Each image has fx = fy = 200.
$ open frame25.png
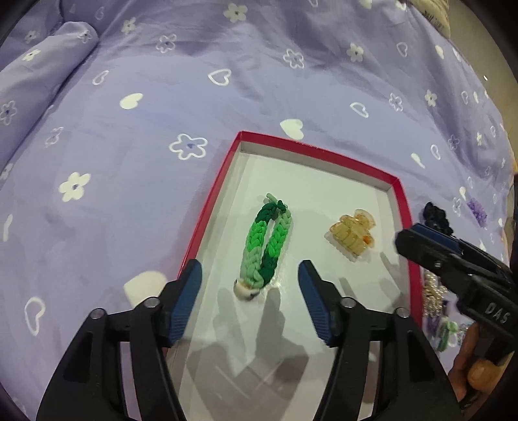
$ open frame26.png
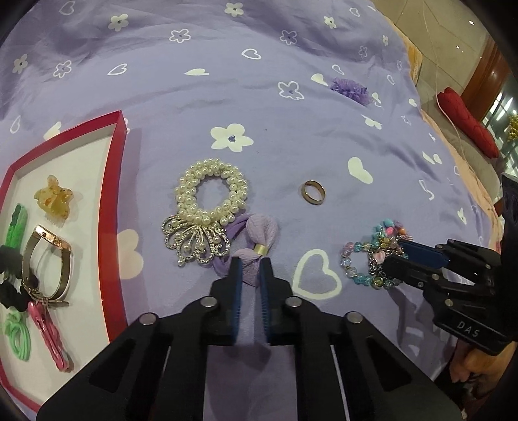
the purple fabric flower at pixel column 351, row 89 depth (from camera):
0.278 m.
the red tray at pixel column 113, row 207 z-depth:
0.128 m.
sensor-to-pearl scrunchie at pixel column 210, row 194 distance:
0.154 m.
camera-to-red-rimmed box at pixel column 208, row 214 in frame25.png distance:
0.158 m.
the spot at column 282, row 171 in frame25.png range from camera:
0.217 m.
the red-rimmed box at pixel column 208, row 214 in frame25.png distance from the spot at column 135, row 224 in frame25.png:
0.068 m.
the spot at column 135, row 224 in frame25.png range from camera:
0.155 m.
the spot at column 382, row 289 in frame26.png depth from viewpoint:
0.130 m.
